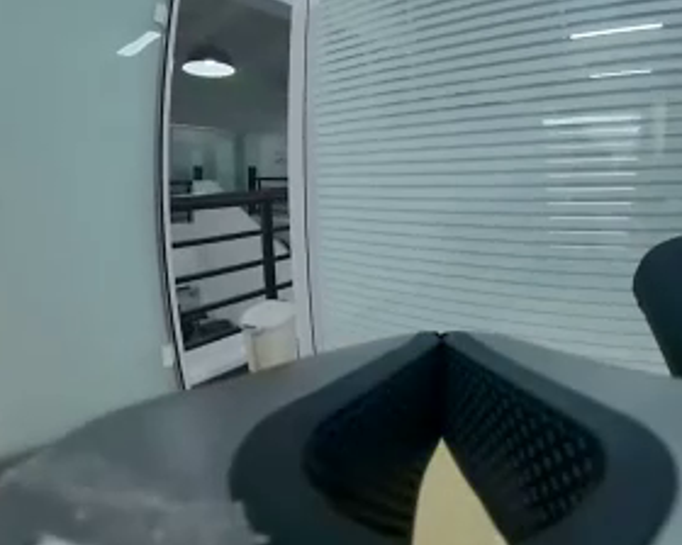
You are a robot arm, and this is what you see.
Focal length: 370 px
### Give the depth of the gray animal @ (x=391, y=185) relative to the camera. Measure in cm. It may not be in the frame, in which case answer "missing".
missing

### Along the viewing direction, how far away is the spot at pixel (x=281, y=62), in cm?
238.6 centimeters

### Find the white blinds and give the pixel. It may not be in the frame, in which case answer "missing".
(x=612, y=1)

